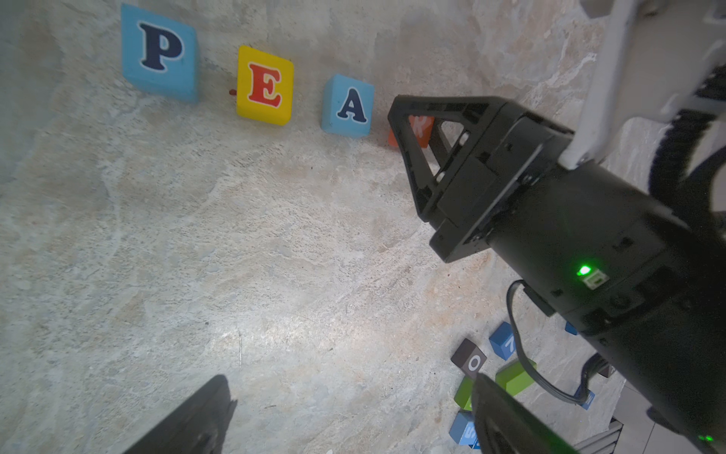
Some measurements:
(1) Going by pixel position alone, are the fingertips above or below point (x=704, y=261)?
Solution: Below.
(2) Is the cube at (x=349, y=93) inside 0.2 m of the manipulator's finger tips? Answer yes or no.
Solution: Yes.
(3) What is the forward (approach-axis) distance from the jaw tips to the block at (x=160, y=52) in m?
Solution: 0.079
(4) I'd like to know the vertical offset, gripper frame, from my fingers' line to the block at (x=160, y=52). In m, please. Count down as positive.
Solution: -0.107
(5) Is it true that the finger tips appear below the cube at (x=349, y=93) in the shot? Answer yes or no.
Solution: Yes.
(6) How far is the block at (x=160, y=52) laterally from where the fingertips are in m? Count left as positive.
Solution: 0.089
